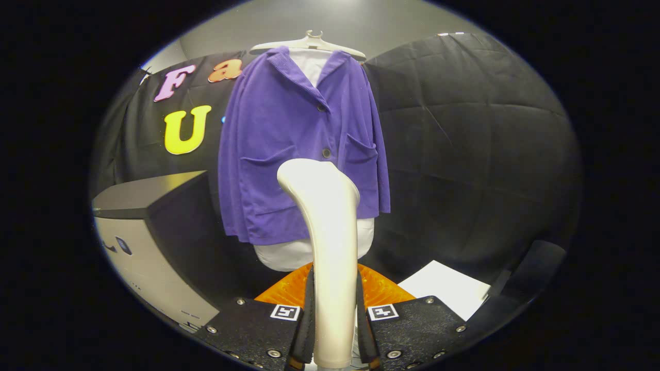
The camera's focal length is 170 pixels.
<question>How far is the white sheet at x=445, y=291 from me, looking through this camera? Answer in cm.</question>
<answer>37.3 cm</answer>
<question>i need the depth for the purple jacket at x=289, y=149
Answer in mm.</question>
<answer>334 mm</answer>
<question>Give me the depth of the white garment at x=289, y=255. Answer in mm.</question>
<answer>377 mm</answer>
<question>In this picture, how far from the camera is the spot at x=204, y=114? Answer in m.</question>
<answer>0.619 m</answer>
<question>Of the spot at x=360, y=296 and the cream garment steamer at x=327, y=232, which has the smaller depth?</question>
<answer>the spot at x=360, y=296</answer>
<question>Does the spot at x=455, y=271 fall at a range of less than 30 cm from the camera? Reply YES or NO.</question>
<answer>NO</answer>
